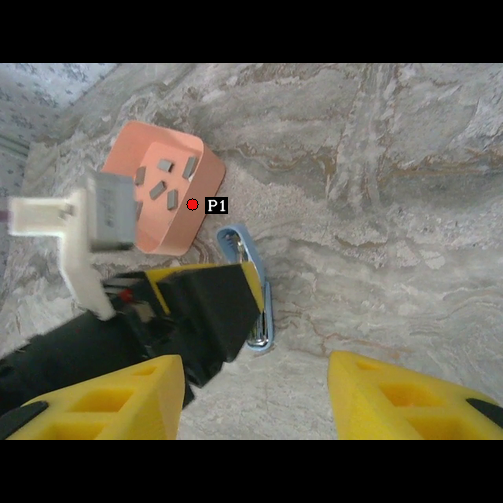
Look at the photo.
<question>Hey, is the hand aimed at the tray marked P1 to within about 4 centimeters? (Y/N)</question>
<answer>N.</answer>
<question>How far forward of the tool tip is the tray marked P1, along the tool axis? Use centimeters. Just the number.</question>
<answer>23.7</answer>
